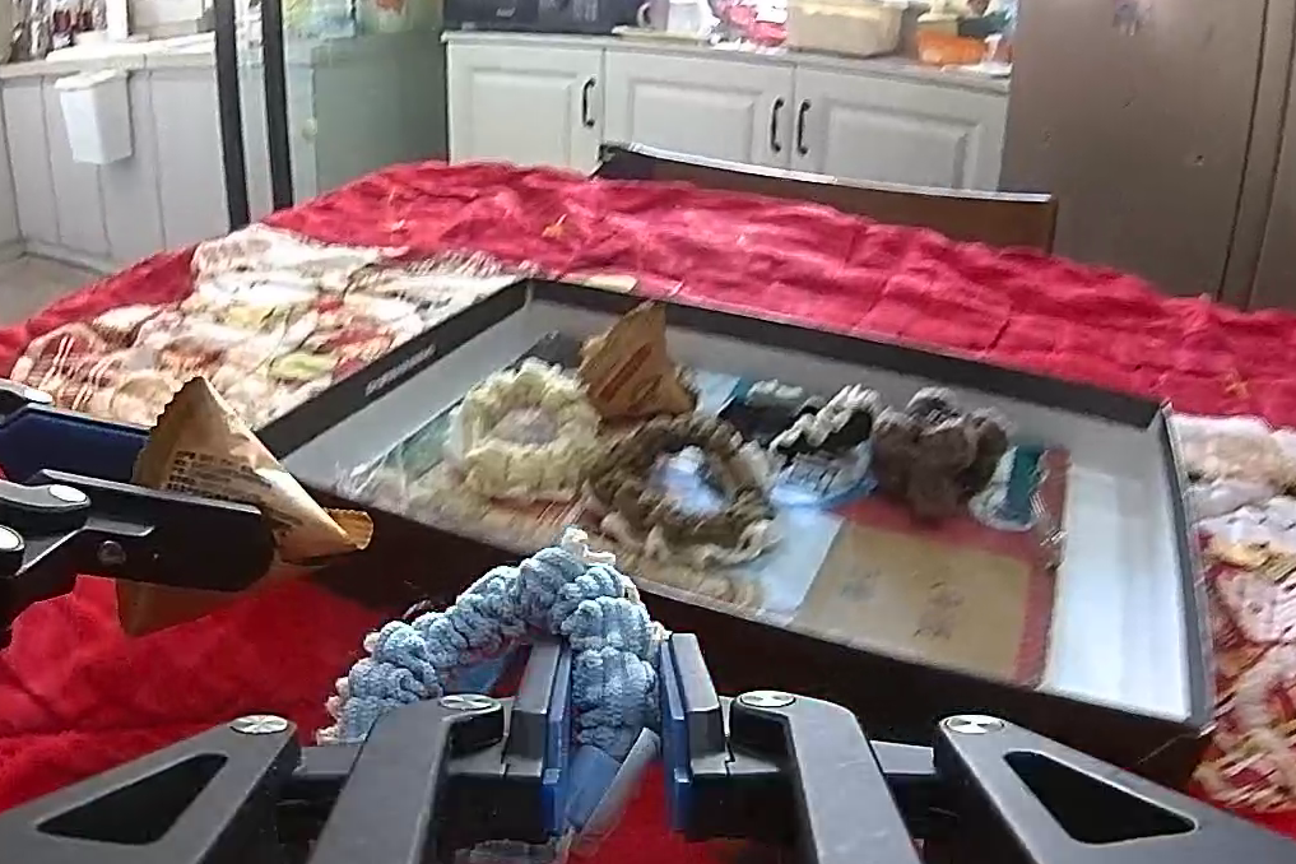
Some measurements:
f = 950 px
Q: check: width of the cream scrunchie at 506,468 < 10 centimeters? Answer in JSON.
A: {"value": true}
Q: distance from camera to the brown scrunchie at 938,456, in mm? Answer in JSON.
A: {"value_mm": 343}
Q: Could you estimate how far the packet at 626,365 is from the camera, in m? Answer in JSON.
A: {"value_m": 0.399}
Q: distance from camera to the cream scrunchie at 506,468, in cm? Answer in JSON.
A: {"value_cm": 35.3}
